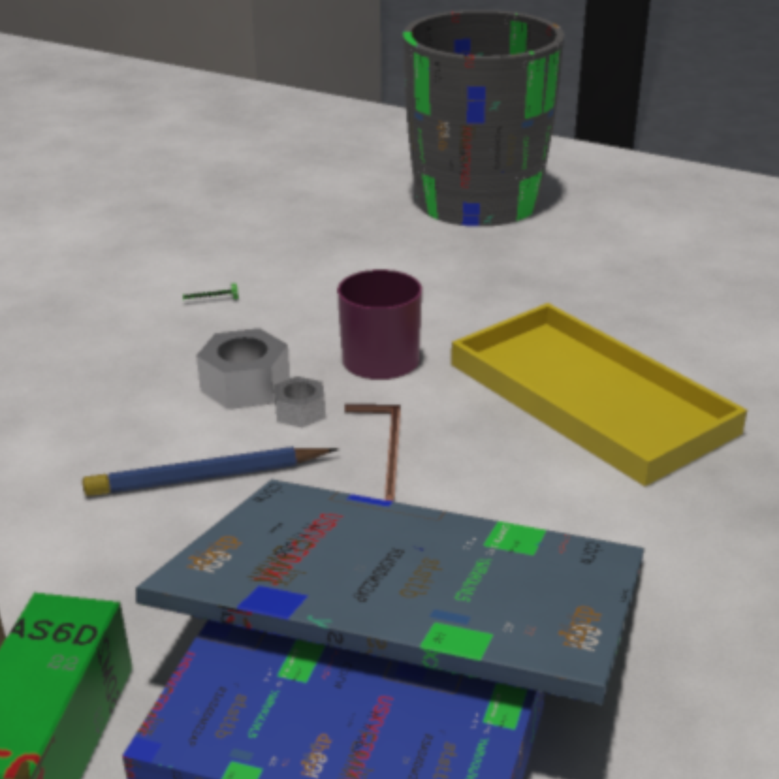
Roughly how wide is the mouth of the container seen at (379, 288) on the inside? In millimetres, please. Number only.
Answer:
32
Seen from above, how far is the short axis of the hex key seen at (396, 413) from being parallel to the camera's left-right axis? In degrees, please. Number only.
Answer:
3
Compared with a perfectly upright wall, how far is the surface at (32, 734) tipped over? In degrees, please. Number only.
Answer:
90
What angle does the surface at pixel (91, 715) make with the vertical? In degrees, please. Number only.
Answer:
0
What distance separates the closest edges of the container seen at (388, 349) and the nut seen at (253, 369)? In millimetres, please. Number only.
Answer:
23
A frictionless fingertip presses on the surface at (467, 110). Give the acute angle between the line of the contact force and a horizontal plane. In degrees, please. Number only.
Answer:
3
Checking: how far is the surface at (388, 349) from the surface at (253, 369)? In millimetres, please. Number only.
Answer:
56
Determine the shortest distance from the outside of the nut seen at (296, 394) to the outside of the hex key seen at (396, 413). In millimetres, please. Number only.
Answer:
7
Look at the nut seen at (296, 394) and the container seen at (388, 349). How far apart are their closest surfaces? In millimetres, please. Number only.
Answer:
24
